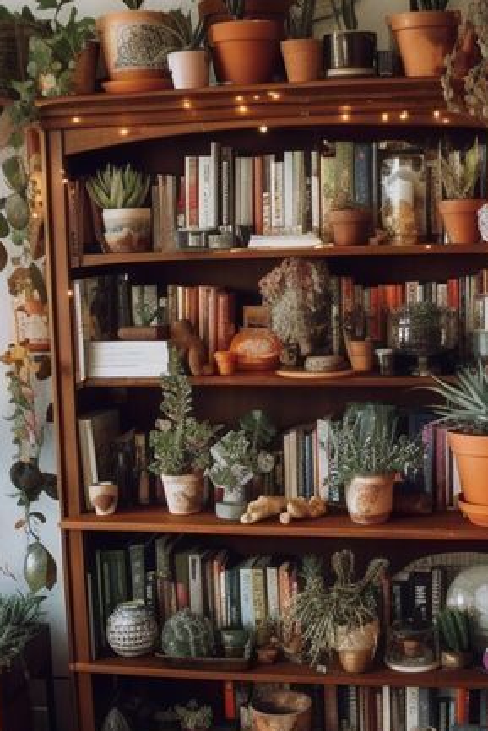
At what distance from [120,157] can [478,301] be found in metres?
0.98

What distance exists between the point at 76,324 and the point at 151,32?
683 mm

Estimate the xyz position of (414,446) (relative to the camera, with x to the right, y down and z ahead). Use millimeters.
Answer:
(401, 190, 2537)

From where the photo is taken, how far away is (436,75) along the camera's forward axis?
7.77 feet

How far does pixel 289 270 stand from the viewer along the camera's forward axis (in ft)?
8.46

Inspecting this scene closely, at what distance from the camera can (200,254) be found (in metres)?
2.59

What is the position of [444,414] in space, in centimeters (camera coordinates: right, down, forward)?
(48, 12, 257)

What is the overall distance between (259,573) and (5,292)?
102 cm

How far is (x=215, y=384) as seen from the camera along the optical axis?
260cm

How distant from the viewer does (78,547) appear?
2643mm

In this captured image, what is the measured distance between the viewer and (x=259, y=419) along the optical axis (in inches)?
105

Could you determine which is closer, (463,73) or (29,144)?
(463,73)

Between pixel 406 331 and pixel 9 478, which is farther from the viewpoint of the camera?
pixel 9 478

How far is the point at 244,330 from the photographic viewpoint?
2.70 metres

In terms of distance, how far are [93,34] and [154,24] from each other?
0.23m

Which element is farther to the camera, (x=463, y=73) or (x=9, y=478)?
(x=9, y=478)

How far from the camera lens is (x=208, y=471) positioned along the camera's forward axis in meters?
2.63

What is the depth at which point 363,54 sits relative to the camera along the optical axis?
244 centimetres

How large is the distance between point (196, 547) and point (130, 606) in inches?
9.1

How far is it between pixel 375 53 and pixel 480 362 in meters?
0.72

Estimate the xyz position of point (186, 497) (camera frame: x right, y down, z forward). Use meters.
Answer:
(-0.14, 0.32, 2.63)
